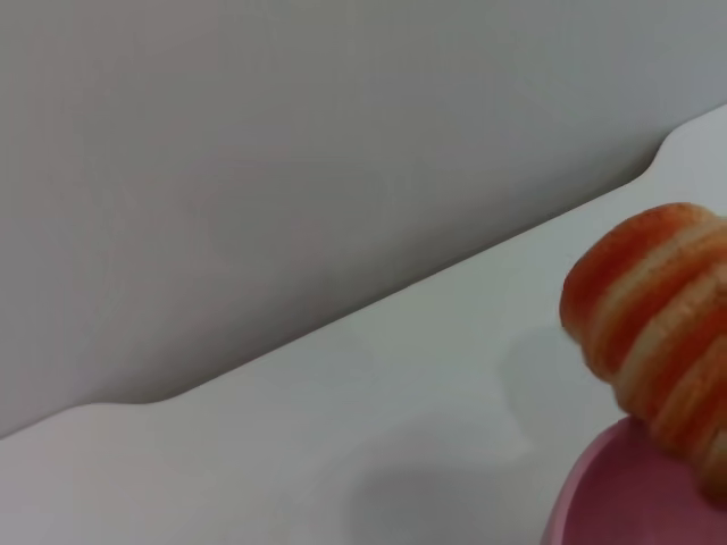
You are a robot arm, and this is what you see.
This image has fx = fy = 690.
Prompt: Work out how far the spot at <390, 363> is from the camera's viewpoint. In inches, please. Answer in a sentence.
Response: In camera coordinates, the spot at <390, 363> has a depth of 14.9in.

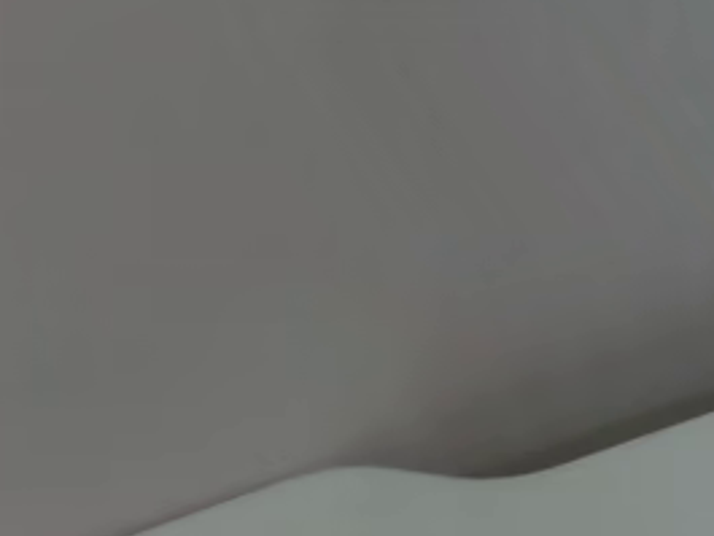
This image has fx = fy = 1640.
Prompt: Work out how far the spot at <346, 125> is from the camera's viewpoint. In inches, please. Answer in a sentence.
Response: In camera coordinates, the spot at <346, 125> has a depth of 13.6in.

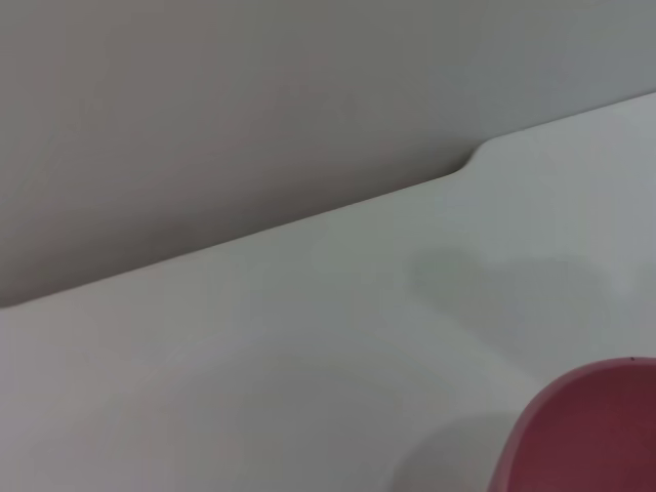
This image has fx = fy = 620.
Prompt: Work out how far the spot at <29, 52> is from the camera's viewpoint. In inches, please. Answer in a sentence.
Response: In camera coordinates, the spot at <29, 52> has a depth of 11.1in.

